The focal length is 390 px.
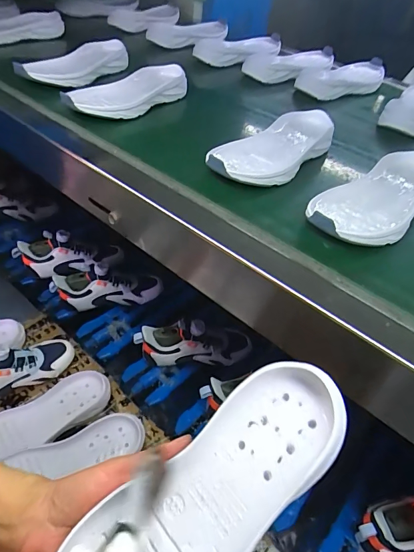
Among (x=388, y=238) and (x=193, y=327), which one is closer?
(x=388, y=238)

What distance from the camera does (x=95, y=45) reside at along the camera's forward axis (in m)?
0.69

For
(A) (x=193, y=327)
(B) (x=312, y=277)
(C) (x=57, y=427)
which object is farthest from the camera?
(A) (x=193, y=327)

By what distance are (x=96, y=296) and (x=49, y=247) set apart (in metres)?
0.16

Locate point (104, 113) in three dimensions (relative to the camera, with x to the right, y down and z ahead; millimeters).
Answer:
(-143, -227, 544)

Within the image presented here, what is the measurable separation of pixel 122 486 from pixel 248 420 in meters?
0.10

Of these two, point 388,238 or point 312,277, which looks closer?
point 312,277

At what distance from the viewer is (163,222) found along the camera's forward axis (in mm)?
753

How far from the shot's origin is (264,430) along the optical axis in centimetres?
27.4

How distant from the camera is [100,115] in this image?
1.783 ft

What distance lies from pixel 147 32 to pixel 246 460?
3.086 feet

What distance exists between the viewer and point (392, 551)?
20.37 inches

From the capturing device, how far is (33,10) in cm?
79.7

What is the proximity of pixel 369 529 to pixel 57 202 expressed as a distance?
2.935 ft

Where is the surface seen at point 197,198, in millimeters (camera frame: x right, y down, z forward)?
(-10, -85, 429)

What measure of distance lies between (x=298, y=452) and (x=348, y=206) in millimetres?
283

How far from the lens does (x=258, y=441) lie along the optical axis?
271mm

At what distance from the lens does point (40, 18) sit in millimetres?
804

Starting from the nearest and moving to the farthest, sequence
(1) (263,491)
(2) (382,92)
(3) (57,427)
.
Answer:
(1) (263,491) → (3) (57,427) → (2) (382,92)

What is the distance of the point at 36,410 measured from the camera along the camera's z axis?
24.03 inches

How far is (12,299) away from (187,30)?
2.359 feet

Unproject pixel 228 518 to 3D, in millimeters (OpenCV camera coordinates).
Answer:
(14, 157, 252)

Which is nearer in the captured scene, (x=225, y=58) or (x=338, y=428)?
(x=338, y=428)
